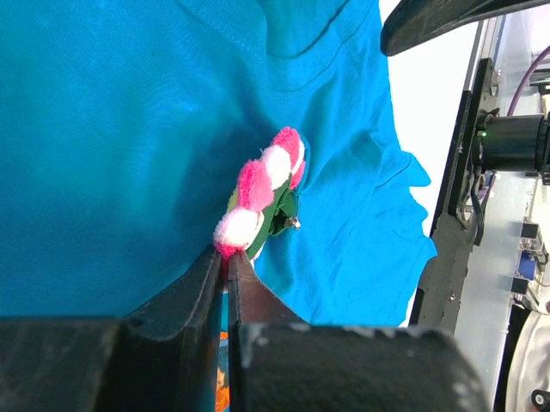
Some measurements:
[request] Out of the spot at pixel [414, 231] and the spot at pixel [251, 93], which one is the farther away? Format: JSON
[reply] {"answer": "spot at pixel [414, 231]"}
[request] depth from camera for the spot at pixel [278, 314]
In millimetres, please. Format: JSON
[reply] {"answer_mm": 80}
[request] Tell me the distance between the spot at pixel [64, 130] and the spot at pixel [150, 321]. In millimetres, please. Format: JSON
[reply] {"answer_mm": 71}
